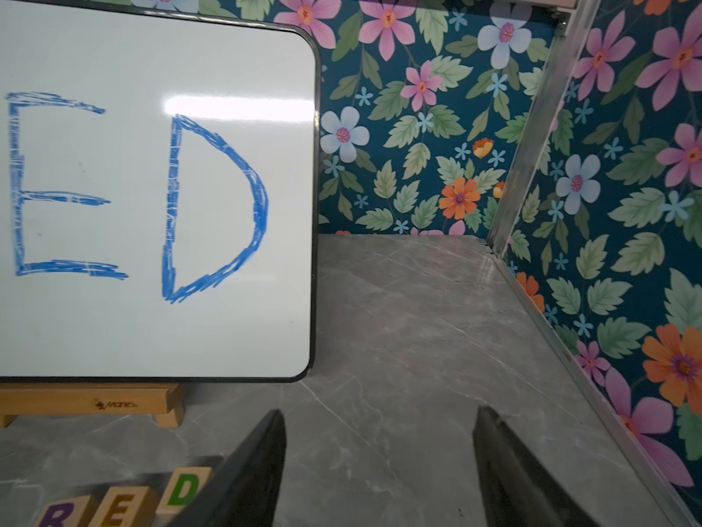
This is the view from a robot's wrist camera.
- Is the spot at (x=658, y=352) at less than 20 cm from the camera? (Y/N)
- N
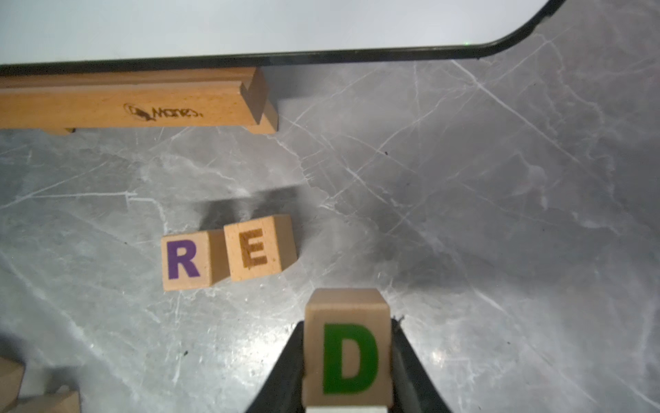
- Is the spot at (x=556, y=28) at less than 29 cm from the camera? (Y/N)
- Y
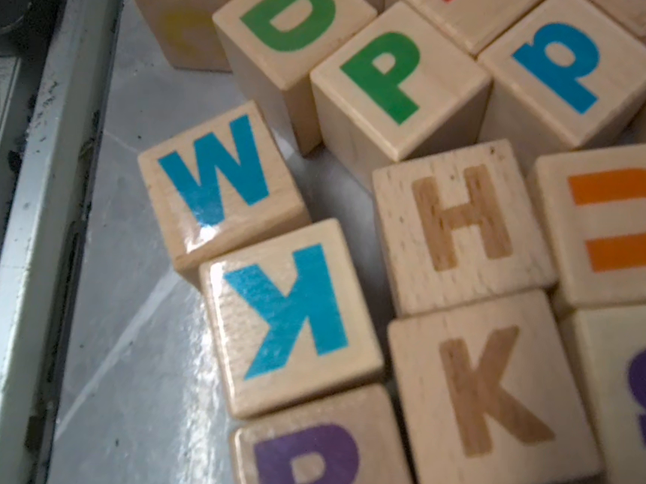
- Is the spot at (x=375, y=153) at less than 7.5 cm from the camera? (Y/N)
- N
